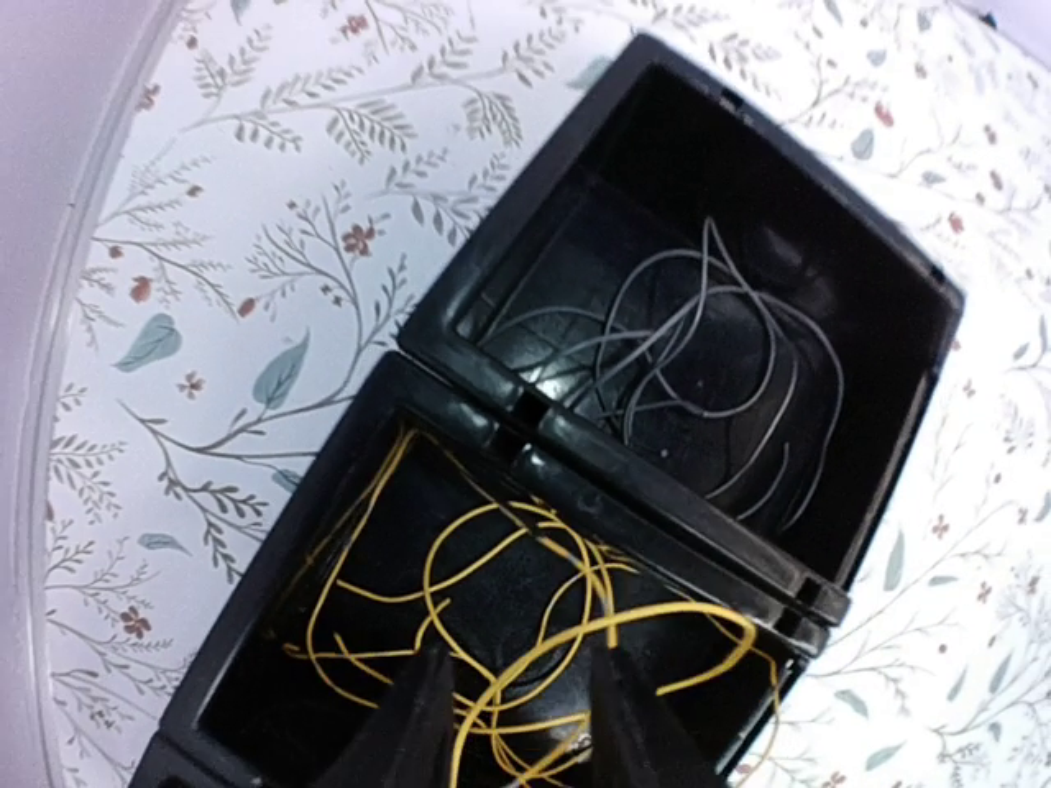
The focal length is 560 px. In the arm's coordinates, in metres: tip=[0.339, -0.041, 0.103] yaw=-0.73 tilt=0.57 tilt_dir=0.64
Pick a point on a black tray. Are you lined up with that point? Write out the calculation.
Black tray: pixel (659, 151)
Going straight down, the gripper lands at: (487, 562)
Error right in the picture ~ 0.054 m
Error up in the picture ~ 0.139 m
Picture right, in the arm's axes = (cos(yaw), sin(yaw)) = (cos(-0.73), sin(-0.73)) = (0.745, -0.667)
Picture up, in the arm's axes = (-sin(yaw), cos(yaw)) = (0.667, 0.745)
Move = error right * picture right + error up * picture up = 0.054 * (0.745, -0.667) + 0.139 * (0.667, 0.745) = (0.133, 0.068) m
Target = tip + move = (0.339, -0.041) + (0.133, 0.068) = (0.472, 0.027) m
Distance to move = sqrt(0.133**2 + 0.068**2) = 0.149 m
Lined up (within 0.02 m)? 0.149 >= 0.02, so no
